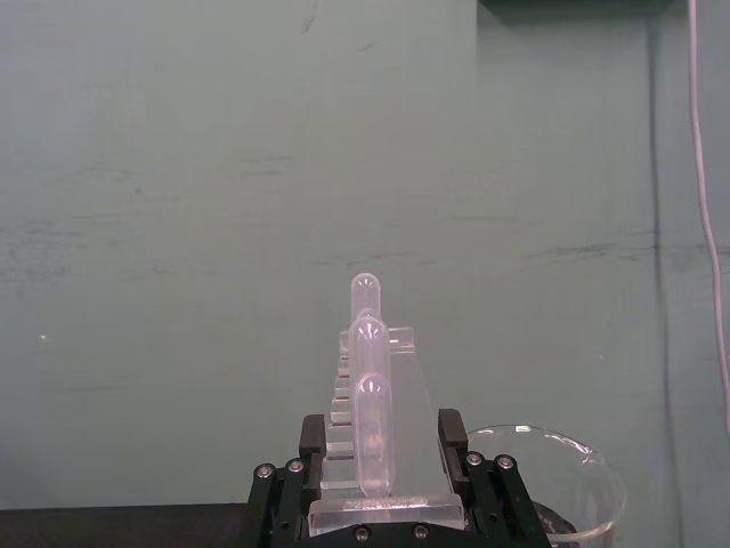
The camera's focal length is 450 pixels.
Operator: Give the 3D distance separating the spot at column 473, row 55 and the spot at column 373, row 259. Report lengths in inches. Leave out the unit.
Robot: 11.3
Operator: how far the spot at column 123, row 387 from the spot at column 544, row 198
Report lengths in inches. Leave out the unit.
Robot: 26.1
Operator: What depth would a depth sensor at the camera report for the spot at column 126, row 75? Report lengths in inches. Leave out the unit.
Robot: 21.9
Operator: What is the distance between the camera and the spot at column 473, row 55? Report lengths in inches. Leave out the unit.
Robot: 21.8
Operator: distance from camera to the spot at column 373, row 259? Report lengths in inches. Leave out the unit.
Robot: 24.0
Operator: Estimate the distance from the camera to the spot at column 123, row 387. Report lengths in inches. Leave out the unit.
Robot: 26.5
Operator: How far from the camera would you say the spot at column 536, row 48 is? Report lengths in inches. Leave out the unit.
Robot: 21.8
